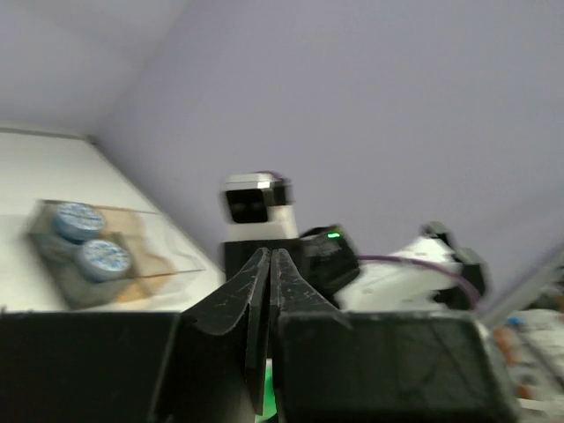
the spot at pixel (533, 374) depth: 105.0 centimeters
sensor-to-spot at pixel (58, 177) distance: 66.3 centimeters
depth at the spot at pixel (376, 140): 77.5 centimeters
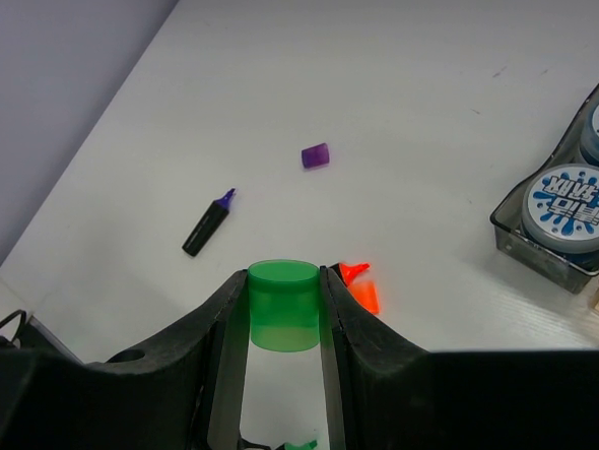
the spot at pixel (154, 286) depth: 51.0 centimeters
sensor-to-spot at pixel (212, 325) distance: 9.0 centimeters
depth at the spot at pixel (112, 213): 60.5 centimeters
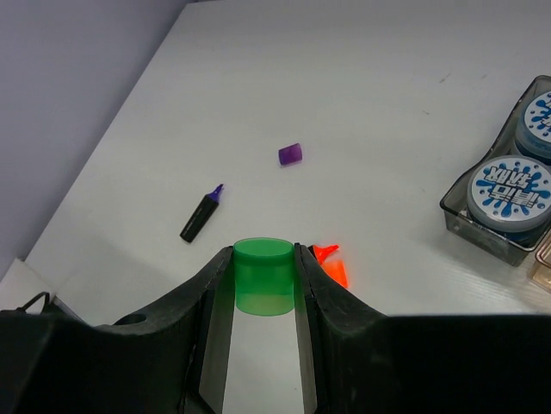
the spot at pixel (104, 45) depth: 71.5 centimeters
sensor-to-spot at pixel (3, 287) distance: 67.0 centimeters
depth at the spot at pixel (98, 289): 55.0 centimeters
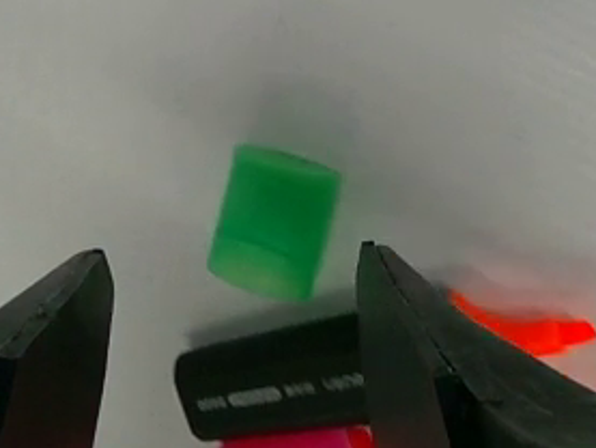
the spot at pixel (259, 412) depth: 20.6 centimeters
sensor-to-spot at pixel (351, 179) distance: 19.8 centimeters
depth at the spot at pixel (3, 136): 22.4 centimeters
